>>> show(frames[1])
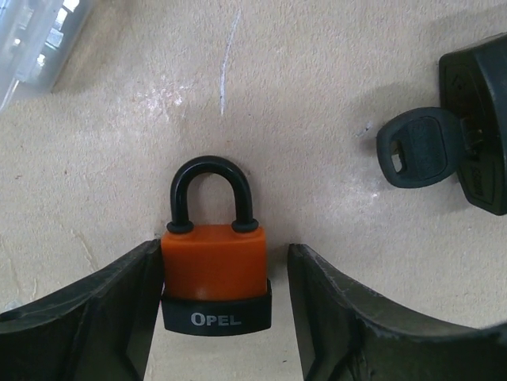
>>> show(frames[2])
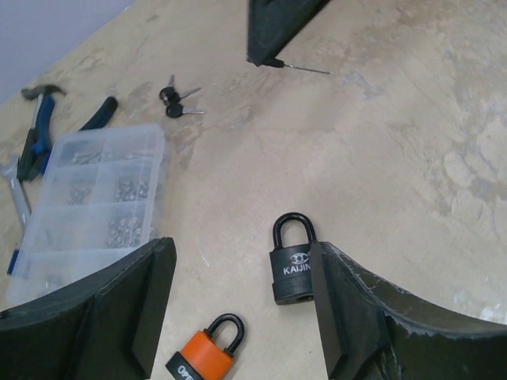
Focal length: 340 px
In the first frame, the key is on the right.
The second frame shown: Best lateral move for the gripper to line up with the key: left.
